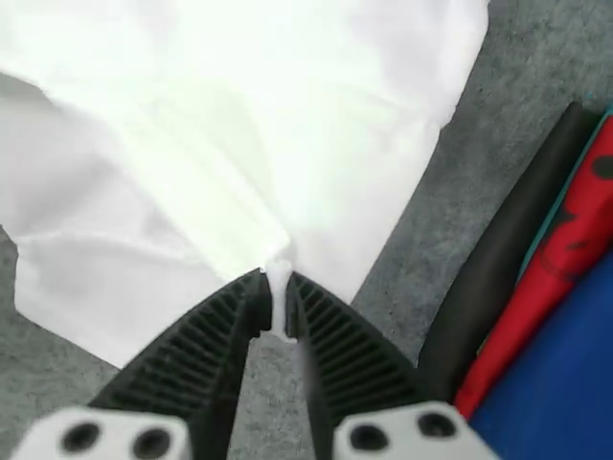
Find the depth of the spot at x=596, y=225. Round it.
7 in
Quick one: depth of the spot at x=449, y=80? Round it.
7 in
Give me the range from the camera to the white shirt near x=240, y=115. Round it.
7 in
